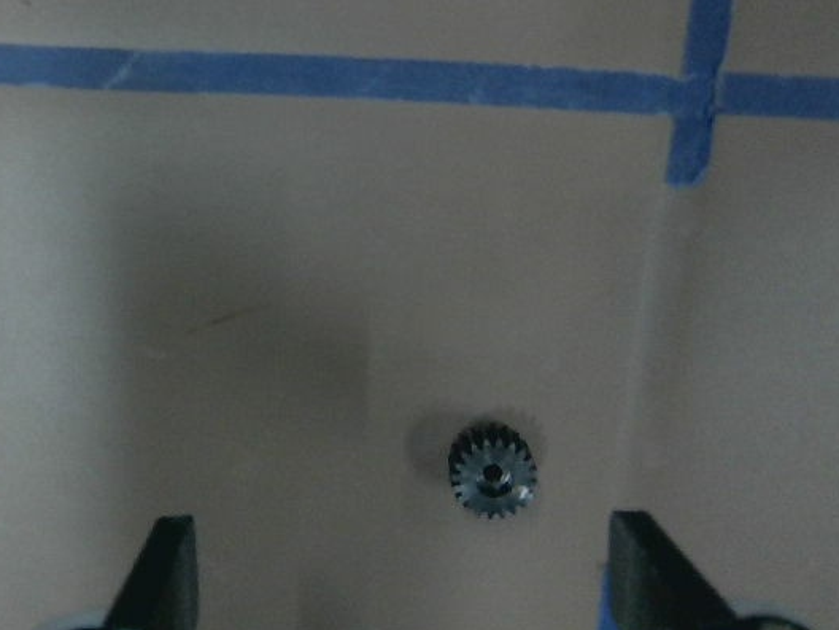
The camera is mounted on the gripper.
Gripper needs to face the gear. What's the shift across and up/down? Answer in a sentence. The gripper is lined up with the gear once it moves 1.0 in right and 0.1 in up.
